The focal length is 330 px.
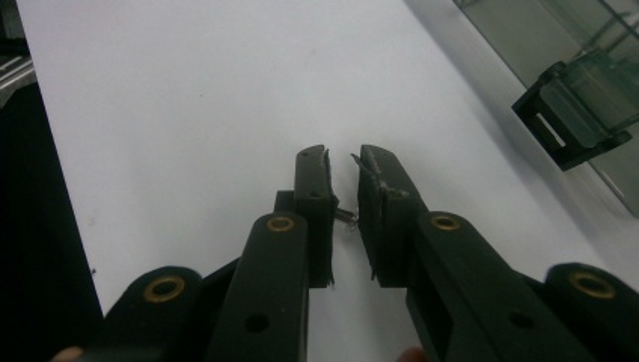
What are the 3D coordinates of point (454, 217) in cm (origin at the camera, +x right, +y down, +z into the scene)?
(3.2, 0.8, 7.6)

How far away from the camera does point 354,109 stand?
0.123 m

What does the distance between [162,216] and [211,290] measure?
0.076 m

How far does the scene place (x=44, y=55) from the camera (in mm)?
158

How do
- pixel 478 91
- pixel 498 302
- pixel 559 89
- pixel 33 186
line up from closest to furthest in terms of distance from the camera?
pixel 498 302
pixel 559 89
pixel 478 91
pixel 33 186

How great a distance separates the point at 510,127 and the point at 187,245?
0.124 meters

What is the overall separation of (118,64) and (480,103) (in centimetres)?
15.4

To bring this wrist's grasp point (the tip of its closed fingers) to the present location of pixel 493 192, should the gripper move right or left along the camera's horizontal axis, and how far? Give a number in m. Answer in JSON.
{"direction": "right", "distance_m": 0.049}

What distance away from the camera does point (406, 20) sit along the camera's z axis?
12.7cm

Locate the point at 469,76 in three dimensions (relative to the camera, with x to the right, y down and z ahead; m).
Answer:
(0.055, -0.038, 0.118)

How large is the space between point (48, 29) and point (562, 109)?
0.219 m

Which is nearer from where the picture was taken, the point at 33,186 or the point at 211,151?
the point at 211,151

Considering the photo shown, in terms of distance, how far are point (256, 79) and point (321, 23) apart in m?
0.035

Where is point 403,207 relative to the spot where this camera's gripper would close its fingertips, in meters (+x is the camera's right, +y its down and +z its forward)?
(0.011, -0.002, -0.034)

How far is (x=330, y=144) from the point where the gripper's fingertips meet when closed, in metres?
0.025

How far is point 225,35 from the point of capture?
14.1 cm

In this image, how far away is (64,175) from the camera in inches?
5.57

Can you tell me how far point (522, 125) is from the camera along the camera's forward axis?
11.1 centimetres

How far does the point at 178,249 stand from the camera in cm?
12.5

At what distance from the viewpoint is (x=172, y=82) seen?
5.53 inches

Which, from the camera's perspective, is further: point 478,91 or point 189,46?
point 189,46

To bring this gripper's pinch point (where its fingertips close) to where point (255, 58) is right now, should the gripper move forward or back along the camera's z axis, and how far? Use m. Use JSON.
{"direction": "forward", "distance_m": 0.023}

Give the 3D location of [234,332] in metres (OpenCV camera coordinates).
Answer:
(-0.012, 0.022, 0.048)

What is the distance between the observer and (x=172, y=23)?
14.7cm

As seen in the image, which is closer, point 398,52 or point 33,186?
point 398,52

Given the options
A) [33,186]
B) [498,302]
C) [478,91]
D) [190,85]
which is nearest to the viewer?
[498,302]
